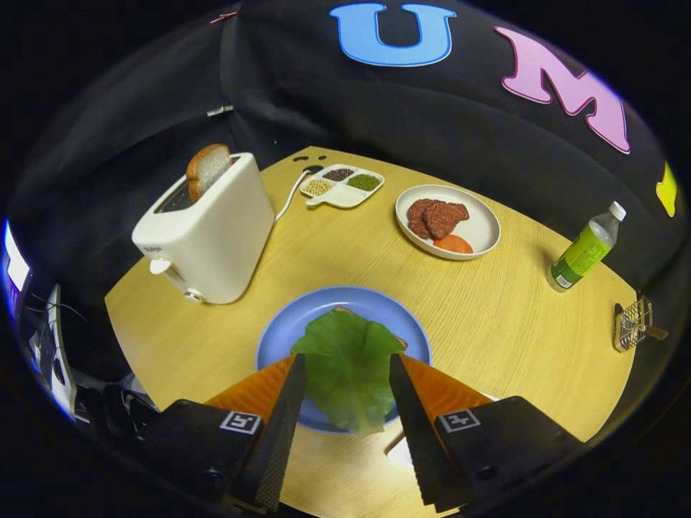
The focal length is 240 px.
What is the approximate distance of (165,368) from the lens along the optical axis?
24.2 cm

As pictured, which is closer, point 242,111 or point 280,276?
point 280,276

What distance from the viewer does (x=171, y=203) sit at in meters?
0.255

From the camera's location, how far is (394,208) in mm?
452

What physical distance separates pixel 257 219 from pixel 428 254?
0.935 feet

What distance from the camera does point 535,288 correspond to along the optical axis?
304mm

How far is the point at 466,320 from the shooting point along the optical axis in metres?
0.285

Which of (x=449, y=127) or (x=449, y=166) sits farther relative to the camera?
(x=449, y=166)

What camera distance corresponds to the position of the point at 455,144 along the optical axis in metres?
0.462

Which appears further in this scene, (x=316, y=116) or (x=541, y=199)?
(x=316, y=116)

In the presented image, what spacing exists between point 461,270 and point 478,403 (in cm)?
30.3

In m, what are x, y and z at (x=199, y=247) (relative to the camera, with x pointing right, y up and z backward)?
(-0.165, 0.016, -0.230)

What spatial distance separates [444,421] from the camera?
59 millimetres

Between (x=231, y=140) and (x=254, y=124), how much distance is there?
0.132m

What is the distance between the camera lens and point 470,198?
0.429 m

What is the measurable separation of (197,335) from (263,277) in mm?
150

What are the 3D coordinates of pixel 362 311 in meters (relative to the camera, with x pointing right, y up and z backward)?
(0.021, -0.076, -0.293)
